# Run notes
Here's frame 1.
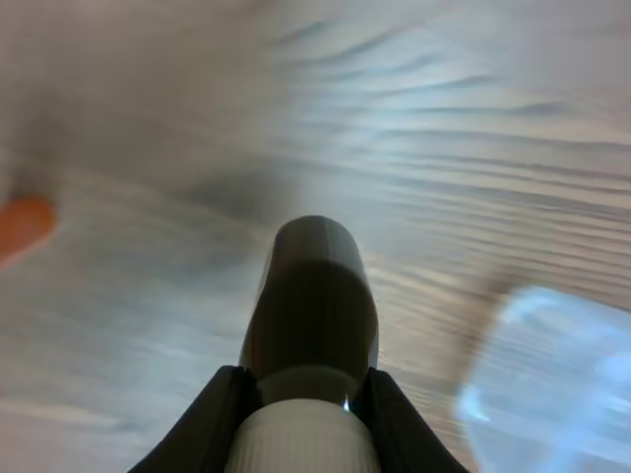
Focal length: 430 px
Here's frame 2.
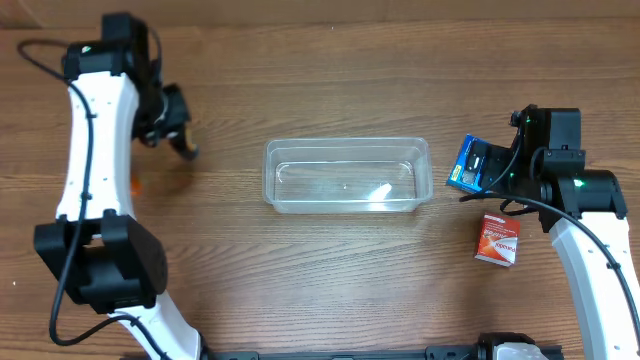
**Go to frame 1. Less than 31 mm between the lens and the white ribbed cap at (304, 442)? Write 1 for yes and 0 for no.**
0

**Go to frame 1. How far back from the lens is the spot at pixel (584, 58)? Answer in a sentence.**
The spot at pixel (584, 58) lies at roughly 245 mm from the camera.

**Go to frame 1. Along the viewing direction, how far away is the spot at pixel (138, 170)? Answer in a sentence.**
From where the picture was taken, the spot at pixel (138, 170) is about 240 mm away.

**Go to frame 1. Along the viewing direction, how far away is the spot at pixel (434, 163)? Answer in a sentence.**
The spot at pixel (434, 163) lies at roughly 254 mm from the camera.

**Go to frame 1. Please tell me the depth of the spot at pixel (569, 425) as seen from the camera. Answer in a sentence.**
The range from the camera to the spot at pixel (569, 425) is 320 mm.

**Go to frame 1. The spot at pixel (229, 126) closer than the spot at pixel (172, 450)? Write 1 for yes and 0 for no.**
0

